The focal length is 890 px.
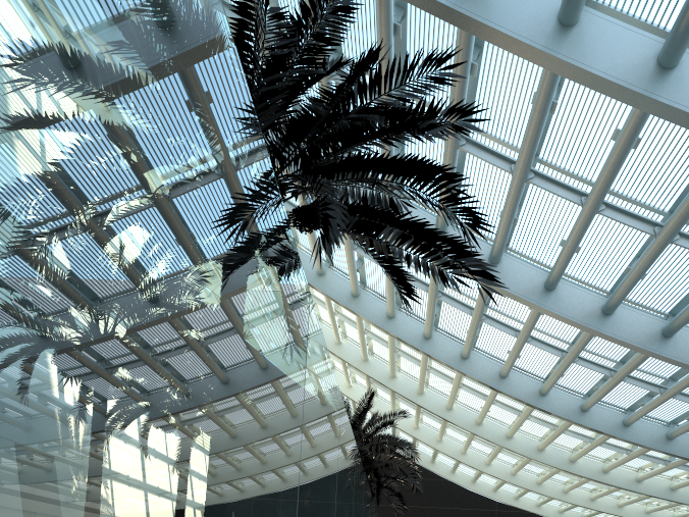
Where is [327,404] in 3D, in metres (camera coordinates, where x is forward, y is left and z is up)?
(6.35, 0.12, -1.03)

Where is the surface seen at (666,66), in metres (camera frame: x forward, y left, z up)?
(8.53, -2.81, 1.61)

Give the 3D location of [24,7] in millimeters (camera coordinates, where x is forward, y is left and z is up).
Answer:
(1353, 451, 343)

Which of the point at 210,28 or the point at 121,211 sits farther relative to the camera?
the point at 210,28

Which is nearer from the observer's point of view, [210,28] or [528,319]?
[210,28]

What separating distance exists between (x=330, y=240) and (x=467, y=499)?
32.0m

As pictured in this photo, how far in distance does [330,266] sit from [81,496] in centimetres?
1998

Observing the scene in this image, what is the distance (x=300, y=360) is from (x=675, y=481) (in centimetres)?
2303

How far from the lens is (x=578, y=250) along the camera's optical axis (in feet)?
42.6

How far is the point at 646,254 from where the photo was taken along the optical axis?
464 inches

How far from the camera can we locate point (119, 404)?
67.4 inches

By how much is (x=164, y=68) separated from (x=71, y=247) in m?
0.71

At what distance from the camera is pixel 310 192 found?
9884 mm

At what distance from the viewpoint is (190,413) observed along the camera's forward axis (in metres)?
2.28

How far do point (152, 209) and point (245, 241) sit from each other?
109 centimetres

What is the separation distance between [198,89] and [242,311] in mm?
844

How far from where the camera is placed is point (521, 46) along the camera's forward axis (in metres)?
8.80

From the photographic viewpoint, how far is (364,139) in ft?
26.0

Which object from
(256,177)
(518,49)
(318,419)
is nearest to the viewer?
(256,177)

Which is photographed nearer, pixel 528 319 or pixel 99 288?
pixel 99 288

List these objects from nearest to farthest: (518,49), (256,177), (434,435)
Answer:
(256,177) < (518,49) < (434,435)

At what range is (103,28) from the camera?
1.69 metres

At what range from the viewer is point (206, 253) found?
8.14 ft
